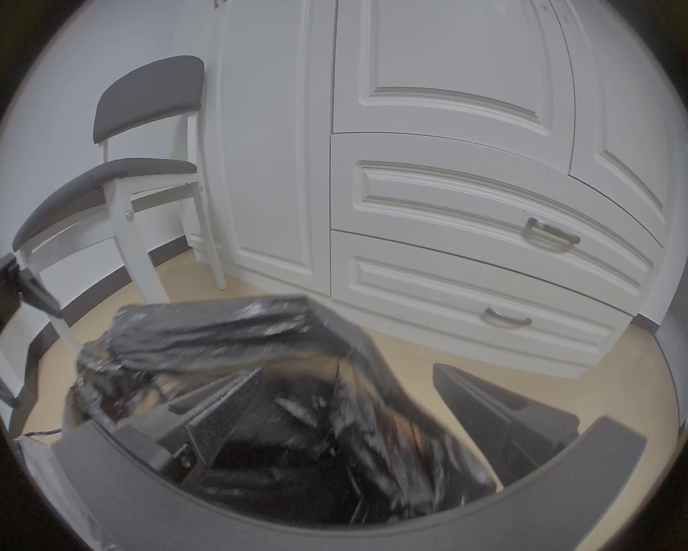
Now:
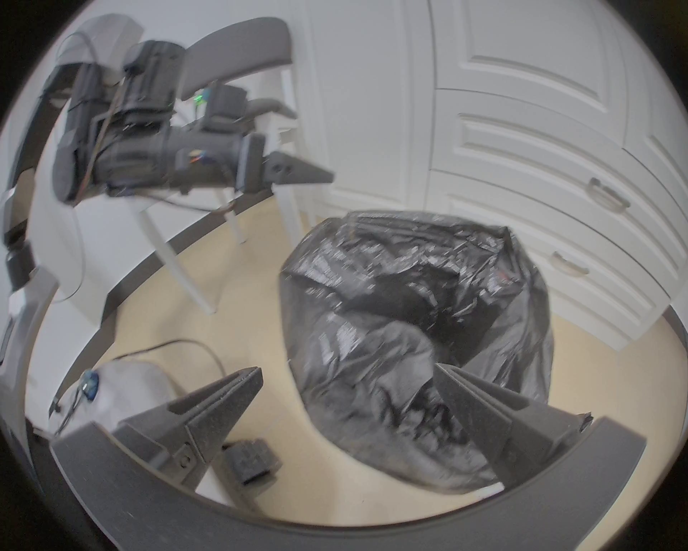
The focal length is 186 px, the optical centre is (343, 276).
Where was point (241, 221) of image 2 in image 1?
[154, 278]
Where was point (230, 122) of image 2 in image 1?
moved
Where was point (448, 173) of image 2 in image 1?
[351, 234]
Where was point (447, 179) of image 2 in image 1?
[350, 240]
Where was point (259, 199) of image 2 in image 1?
[177, 253]
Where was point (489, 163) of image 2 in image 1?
[397, 218]
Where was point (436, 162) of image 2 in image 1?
[336, 221]
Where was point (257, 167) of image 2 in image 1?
moved
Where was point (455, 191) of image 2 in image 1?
[362, 254]
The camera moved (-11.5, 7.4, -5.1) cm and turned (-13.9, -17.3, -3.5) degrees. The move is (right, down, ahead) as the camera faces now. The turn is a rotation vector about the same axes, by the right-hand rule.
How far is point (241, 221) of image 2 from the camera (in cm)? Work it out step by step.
In image 1: (154, 278)
Lens distortion: too large to triangulate
Depth by eye ≈ 90.3 cm
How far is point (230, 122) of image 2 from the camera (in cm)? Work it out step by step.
In image 1: it moved, so can't triangulate
Depth by eye ≈ 10.9 cm
